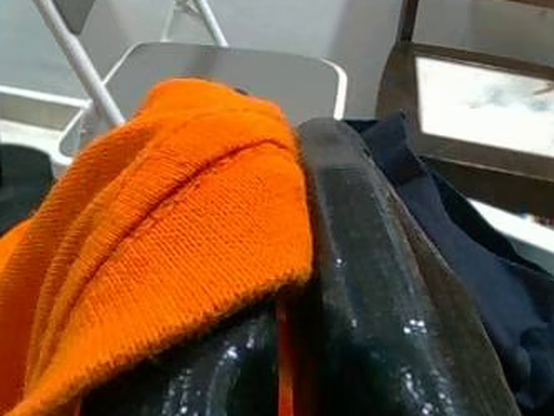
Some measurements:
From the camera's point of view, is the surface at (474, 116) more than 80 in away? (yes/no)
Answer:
No
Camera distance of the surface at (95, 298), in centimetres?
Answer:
The surface at (95, 298) sits about 6.2 cm away.
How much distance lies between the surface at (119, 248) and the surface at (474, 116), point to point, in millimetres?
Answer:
Approximately 1034 mm.
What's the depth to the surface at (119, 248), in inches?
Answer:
It's roughly 2.5 in from the lens.
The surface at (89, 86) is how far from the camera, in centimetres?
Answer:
78.0 cm.
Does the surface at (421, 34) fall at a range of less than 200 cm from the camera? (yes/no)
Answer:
Yes
